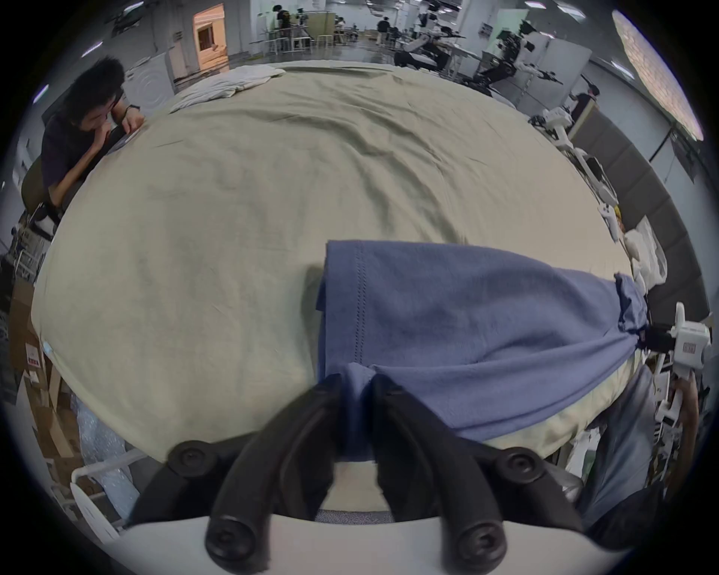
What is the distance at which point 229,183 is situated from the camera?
6.58 inches

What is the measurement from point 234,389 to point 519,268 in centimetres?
21.0

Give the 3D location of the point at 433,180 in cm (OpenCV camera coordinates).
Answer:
(7.7, -11.3, 19.7)

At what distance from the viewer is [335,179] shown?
179 mm

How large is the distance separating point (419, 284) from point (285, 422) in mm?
98

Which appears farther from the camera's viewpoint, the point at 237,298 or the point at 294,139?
the point at 294,139

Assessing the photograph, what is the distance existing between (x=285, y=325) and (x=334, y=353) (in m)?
0.04

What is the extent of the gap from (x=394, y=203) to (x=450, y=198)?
0.218 ft

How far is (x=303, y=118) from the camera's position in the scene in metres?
0.23

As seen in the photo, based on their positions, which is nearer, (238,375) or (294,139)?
(238,375)

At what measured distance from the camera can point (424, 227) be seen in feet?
0.55

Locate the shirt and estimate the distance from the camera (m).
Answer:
(466, 331), 0.125 m

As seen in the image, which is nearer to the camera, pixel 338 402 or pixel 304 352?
pixel 338 402

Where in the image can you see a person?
(89, 116)

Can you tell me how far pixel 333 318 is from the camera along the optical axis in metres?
0.12

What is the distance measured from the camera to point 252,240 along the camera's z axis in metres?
0.15

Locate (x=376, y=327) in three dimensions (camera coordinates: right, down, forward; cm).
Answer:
(0.9, 2.2, 11.9)

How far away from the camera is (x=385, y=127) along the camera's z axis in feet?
0.76

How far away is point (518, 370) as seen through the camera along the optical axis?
0.12 m
